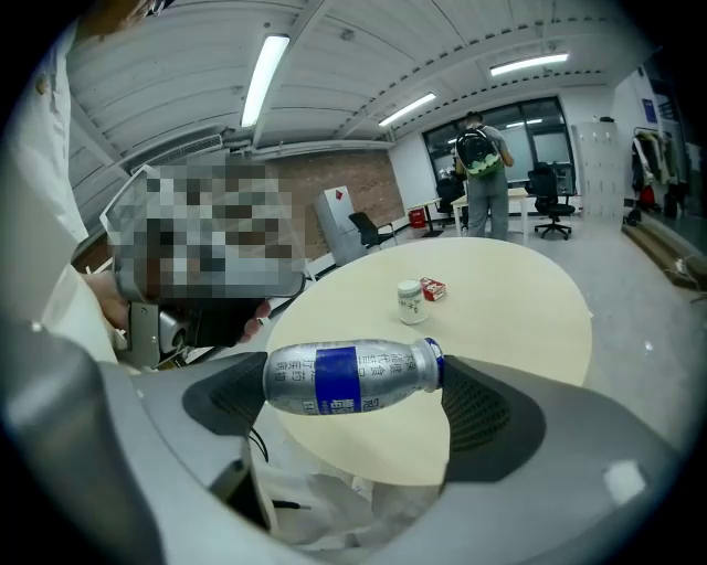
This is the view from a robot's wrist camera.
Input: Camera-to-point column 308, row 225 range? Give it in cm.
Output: About 325 cm.
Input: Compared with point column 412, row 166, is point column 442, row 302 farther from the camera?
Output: No.
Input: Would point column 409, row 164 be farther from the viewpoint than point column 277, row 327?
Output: Yes.
